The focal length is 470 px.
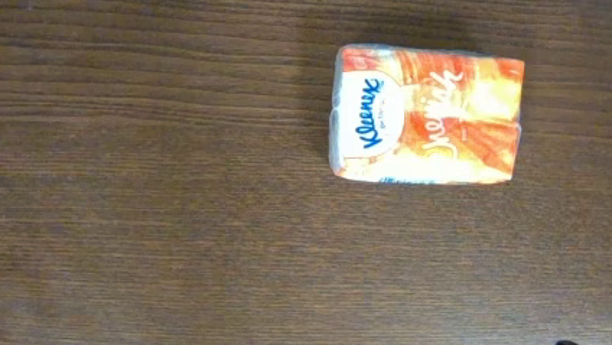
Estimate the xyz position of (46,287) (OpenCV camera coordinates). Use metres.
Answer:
(-0.117, 0.052, 0.211)

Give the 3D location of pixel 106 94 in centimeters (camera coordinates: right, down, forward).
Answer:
(-8.7, -3.4, 21.0)

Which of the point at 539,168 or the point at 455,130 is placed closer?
the point at 455,130

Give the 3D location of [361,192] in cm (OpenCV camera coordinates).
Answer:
(2.6, 0.9, 21.4)

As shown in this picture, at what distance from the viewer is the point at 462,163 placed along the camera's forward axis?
190 millimetres

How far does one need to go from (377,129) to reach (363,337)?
0.322 ft

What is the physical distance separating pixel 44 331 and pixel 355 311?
143mm

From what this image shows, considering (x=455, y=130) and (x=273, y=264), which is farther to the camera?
(x=273, y=264)

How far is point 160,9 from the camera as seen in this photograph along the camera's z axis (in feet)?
0.690

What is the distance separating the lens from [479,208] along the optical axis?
0.709 feet

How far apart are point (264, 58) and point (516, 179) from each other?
0.128 m

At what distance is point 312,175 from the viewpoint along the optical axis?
21.4 centimetres

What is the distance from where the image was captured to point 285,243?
0.214 m

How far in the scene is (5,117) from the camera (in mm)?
209

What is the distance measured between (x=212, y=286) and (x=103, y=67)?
0.108 metres

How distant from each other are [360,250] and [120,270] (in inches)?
4.31

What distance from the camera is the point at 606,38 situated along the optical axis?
8.51 inches

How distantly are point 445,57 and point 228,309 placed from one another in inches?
5.66

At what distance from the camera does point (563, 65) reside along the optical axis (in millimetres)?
216

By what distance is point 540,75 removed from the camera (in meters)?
0.216
